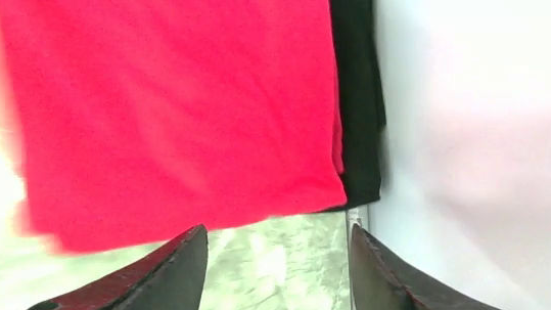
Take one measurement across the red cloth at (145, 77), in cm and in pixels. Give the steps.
True span ≈ 21.9 cm
Edge pixels: (14, 100), (332, 45)
Span in pixels = √((332 − 14)² + (100 − 45)²) = 323 px
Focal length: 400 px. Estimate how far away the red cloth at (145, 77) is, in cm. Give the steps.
Distance = focal length × true span ÷ span in pixels = 400 × 21.9 ÷ 323 = 27.1 cm
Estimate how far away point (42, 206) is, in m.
0.27
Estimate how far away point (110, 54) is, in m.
0.27
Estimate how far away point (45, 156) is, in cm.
26.6
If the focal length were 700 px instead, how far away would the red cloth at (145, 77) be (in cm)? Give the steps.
Distance = focal length × true span ÷ span in pixels = 700 × 21.9 ÷ 323 = 47.5 cm
